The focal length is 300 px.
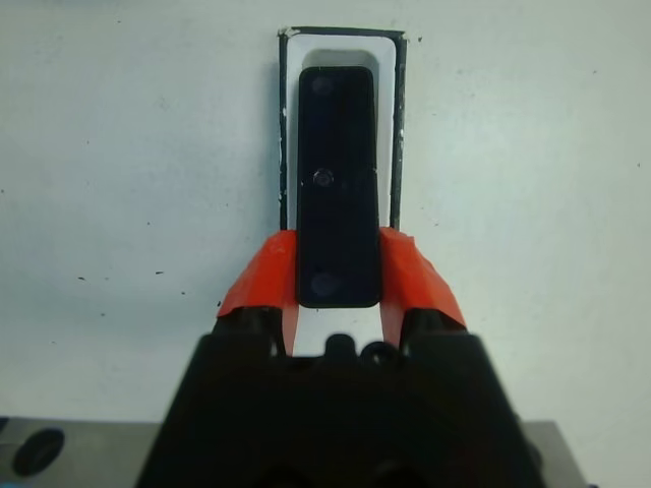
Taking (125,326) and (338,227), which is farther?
(125,326)

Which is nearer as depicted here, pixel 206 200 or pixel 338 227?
pixel 338 227

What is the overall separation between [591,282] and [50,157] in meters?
0.259

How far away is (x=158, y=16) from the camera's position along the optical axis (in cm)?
12.9

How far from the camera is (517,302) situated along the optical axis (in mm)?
145

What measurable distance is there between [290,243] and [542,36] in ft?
0.472

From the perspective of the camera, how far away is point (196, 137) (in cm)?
13.5

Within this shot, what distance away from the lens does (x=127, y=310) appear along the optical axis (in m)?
0.143

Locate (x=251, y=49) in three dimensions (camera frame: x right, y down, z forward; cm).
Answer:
(-3.6, -9.3, 13.1)

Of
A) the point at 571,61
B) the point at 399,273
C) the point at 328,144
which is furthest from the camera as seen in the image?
the point at 571,61

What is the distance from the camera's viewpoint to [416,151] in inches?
5.38

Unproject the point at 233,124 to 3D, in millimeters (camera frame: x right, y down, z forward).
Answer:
(-45, -62, 134)

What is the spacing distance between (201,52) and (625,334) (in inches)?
9.38

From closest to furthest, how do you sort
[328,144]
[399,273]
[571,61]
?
[399,273], [328,144], [571,61]

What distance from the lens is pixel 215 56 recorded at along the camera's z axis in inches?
5.15

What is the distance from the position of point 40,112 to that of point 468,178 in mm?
196

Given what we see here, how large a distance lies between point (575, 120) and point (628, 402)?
14.3 centimetres

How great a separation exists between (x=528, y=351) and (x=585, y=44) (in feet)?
0.470

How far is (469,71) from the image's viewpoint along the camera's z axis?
133 mm

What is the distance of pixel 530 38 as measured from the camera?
131 mm

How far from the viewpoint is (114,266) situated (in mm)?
141

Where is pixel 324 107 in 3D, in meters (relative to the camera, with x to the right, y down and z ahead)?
(-0.004, -0.057, 0.110)
